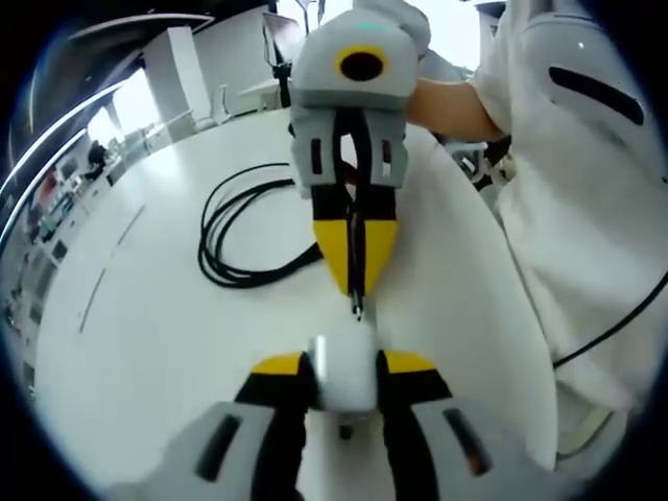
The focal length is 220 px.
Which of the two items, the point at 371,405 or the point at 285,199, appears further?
the point at 285,199

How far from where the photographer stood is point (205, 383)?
119 mm

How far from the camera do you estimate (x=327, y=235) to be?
0.450ft

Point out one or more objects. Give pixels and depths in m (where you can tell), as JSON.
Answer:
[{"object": "white charger adapter", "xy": [344, 374], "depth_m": 0.090}, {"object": "cable", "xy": [249, 279]}, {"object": "round white table", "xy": [136, 313]}]

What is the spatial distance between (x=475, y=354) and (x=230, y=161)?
1.458 ft

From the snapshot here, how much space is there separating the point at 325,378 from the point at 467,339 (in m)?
0.103

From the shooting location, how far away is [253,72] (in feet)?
9.005

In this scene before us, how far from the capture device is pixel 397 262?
17.5 centimetres

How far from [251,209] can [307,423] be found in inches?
8.77

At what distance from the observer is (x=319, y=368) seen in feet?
0.305

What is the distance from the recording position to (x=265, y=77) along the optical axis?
9.493ft

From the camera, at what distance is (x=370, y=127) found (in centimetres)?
12.6

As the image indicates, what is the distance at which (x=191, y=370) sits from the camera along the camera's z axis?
0.410 ft

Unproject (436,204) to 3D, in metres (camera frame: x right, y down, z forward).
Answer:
(0.105, -0.049, 0.216)

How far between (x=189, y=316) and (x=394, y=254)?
0.189 meters

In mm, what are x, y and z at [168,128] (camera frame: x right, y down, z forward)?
(-2367, -1688, 2007)

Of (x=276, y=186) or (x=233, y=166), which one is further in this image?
(x=233, y=166)

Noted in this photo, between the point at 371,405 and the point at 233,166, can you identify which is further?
the point at 233,166
